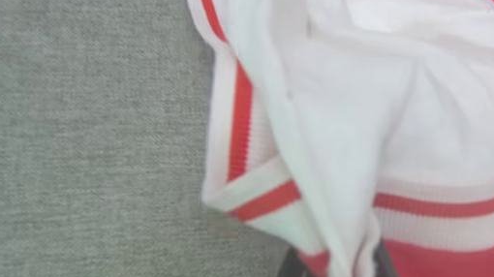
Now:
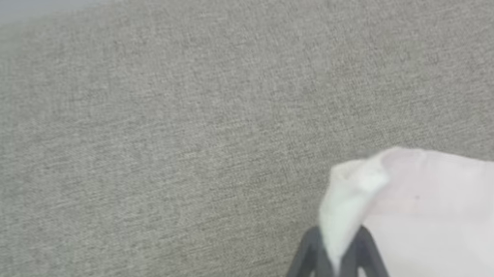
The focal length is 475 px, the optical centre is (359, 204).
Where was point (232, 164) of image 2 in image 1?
out of view
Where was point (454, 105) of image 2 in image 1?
out of view
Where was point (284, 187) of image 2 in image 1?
out of view
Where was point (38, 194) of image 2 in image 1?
out of view
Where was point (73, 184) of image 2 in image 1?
out of view
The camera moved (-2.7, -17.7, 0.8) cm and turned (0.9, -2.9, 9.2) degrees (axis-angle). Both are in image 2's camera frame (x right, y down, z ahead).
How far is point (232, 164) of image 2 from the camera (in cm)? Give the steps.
Same point in image 1: out of view, so can't triangulate
Estimated depth ≈ 20.2 cm
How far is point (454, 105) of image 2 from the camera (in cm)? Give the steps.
Same point in image 1: out of view, so can't triangulate
Estimated depth ≈ 22.4 cm
